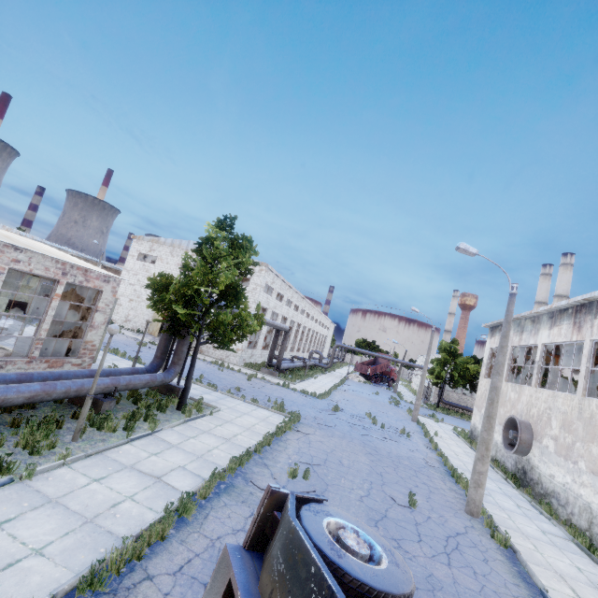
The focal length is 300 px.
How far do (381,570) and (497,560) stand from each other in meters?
8.95

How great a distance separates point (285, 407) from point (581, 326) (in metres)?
16.2

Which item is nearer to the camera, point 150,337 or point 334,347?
point 150,337

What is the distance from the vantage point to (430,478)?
13.6m

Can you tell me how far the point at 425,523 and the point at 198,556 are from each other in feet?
24.0

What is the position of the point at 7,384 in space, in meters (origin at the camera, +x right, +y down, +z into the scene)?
(-8.45, 2.48, 8.66)

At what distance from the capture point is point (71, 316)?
14250 mm

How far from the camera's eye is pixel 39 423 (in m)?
8.44

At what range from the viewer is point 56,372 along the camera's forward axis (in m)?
10.1

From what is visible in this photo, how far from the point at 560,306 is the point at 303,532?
64.1 feet

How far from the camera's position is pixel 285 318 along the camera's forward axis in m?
45.6

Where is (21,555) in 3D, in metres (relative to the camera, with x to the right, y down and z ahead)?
(-4.52, 4.18, 4.88)

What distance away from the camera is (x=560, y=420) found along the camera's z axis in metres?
14.4

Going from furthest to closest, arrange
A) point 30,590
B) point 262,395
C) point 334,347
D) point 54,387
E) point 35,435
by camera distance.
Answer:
point 334,347 > point 262,395 > point 54,387 > point 35,435 > point 30,590

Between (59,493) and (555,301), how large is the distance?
7207cm

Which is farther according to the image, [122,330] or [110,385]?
[122,330]

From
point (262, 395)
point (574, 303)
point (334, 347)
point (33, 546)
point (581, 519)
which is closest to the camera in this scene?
point (33, 546)

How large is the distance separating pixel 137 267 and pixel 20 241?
26811 mm

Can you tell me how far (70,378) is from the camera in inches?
412

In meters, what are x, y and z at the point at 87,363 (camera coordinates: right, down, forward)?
(-9.62, 2.91, 13.59)

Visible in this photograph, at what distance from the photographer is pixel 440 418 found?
34.2 metres

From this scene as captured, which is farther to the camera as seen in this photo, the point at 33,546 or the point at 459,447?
the point at 459,447

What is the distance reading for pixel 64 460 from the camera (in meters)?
7.39
